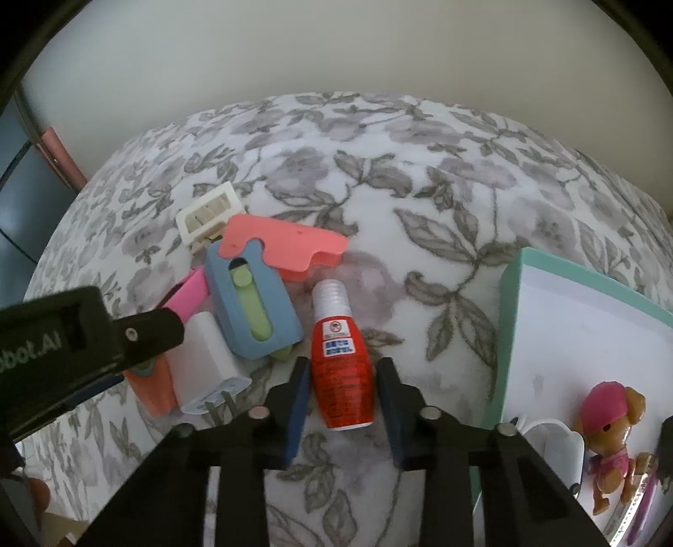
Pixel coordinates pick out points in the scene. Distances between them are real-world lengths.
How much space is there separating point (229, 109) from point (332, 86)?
6.97 inches

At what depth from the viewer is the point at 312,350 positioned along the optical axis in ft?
0.40

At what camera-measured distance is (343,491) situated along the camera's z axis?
0.333 feet

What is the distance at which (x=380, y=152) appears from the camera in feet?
0.66

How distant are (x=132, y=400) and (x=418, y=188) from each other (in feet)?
0.86

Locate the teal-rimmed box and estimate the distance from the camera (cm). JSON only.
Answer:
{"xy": [510, 319], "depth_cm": 10.2}

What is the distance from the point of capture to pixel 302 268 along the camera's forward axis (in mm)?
136

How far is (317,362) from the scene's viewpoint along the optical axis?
4.56 inches

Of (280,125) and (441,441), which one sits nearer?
(441,441)

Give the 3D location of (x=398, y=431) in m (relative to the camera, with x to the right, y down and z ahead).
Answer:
(0.019, 0.043, 0.074)

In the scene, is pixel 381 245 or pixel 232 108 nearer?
pixel 381 245

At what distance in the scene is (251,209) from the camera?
0.19m

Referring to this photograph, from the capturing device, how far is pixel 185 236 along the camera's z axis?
15.8 cm

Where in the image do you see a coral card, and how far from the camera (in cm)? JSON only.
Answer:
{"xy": [286, 248], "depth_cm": 13.7}

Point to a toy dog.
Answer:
(612, 425)

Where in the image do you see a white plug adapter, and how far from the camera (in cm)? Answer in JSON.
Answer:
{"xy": [207, 365], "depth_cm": 11.3}

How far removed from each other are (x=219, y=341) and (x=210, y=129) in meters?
0.35

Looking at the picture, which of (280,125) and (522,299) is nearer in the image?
(522,299)

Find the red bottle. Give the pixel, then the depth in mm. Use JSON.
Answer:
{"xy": [342, 370], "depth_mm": 109}

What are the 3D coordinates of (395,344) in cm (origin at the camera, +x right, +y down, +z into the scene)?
(2.8, 2.5, 13.1)

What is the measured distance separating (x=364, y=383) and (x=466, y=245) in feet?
0.35

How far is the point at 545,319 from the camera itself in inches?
4.65
